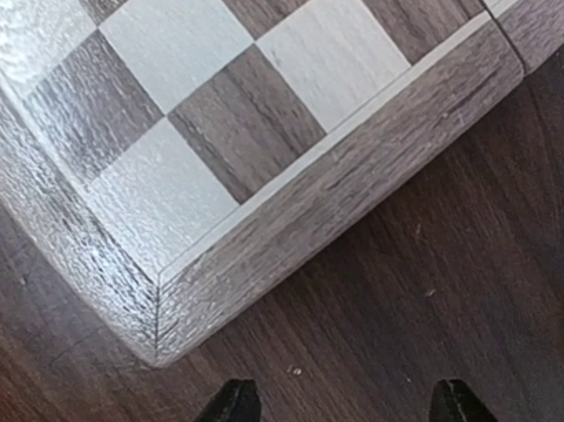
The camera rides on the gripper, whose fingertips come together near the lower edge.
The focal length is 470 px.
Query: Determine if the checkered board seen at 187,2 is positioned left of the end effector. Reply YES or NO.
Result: YES
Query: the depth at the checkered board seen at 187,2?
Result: approx. 0.112 meters
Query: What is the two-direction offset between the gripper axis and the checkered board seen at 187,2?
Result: 0.040 meters to the left / 0.078 meters up
